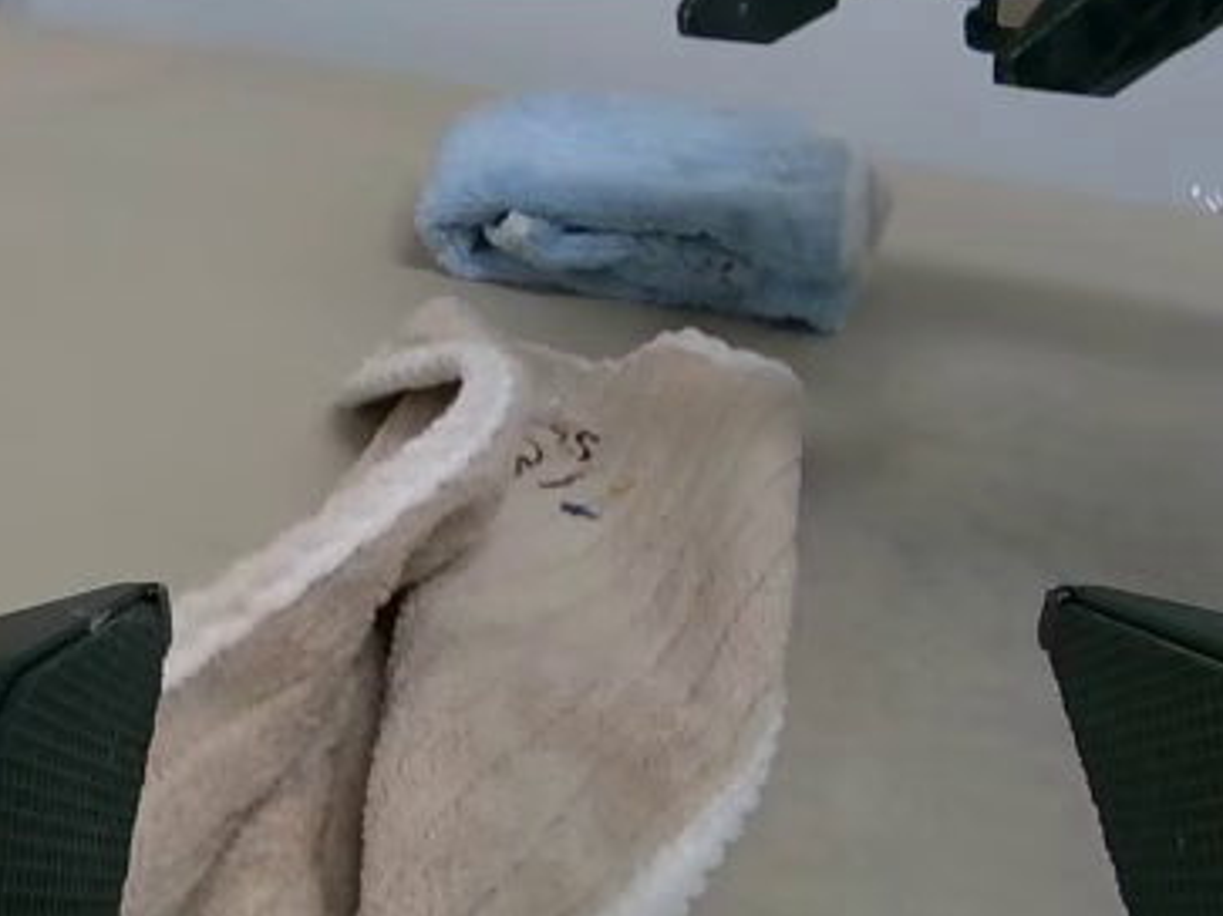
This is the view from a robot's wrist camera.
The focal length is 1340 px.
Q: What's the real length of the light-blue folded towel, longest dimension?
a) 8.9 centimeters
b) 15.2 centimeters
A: b
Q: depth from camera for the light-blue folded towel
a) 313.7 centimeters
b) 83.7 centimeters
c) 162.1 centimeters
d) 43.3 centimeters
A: d
